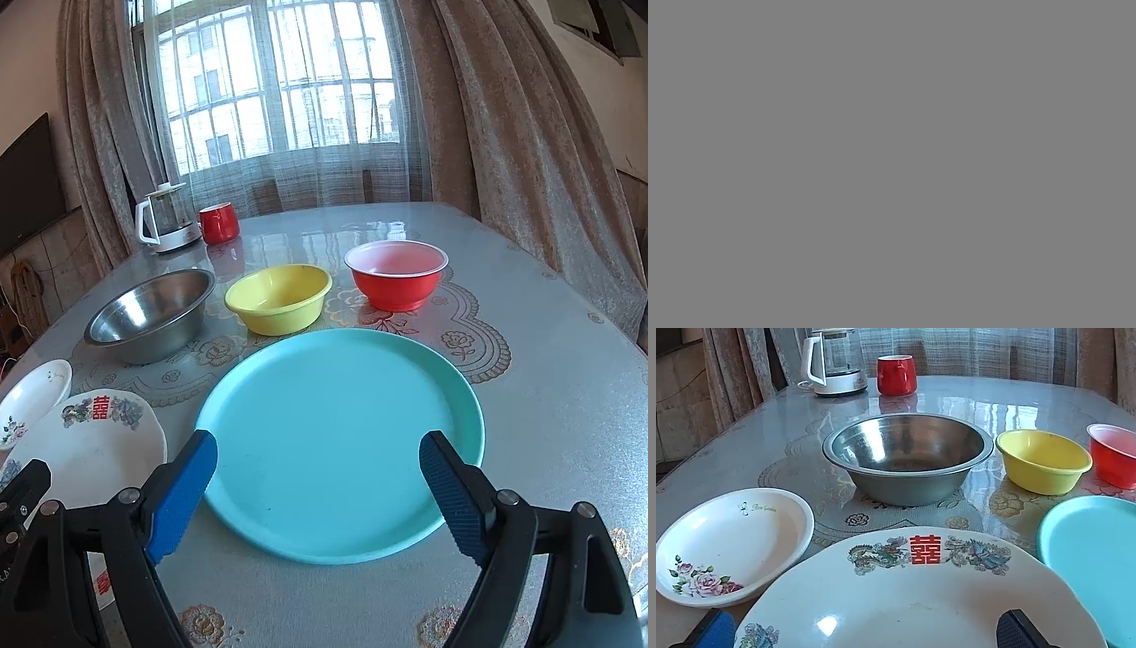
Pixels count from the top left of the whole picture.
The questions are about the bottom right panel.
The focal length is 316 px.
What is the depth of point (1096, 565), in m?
0.209
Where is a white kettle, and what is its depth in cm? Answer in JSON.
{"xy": [831, 367], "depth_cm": 68.0}
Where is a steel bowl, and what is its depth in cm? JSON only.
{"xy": [907, 456], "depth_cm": 37.1}
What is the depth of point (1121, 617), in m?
0.164
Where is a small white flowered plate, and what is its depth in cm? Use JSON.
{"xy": [731, 546], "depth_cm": 27.2}
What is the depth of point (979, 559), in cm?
19.2
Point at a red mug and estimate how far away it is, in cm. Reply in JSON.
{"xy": [896, 373], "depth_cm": 62.6}
